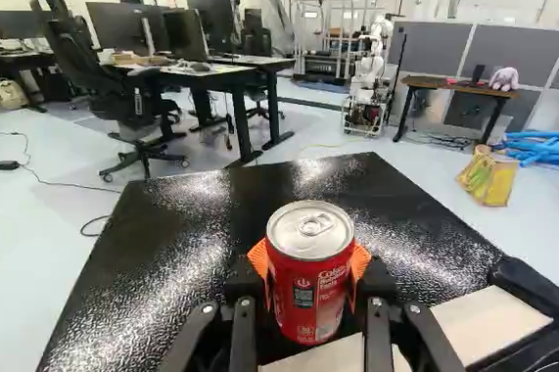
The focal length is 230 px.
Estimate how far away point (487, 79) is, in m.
2.63
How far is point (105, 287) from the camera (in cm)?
23.4
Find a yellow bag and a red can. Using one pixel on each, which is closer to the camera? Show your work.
Yellow bag: at (487, 178), depth ~ 174.5 cm
Red can: at (310, 233), depth ~ 14.7 cm
Compare the depths: 14.7 < 174.5
Closer: red can
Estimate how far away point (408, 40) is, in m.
2.73
